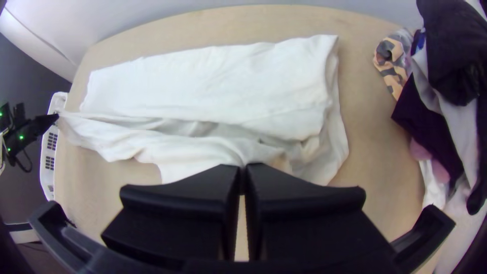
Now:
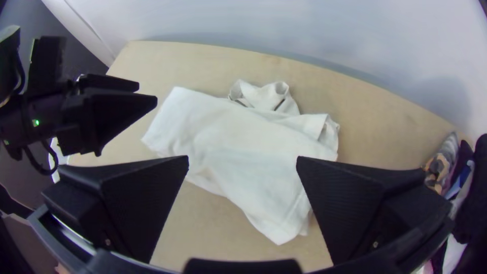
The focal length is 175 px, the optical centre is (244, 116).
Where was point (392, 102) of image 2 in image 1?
[315, 13]
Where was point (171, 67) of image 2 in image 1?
[120, 49]
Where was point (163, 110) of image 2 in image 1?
[114, 79]
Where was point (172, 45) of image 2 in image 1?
[121, 34]
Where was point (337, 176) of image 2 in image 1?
on the gripper
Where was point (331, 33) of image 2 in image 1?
out of view
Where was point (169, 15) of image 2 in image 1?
[114, 10]
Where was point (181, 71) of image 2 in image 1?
[128, 49]
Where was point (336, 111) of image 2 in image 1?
[254, 31]
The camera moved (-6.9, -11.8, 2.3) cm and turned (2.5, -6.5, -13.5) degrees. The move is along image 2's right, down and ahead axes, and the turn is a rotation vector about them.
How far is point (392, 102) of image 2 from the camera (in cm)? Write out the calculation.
In image 1: (315, 13)
Lens distortion: too large to triangulate
Estimated depth: about 23.5 cm
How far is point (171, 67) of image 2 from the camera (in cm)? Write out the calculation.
In image 1: (120, 49)
Lens distortion: too large to triangulate
Estimated depth: about 38.9 cm
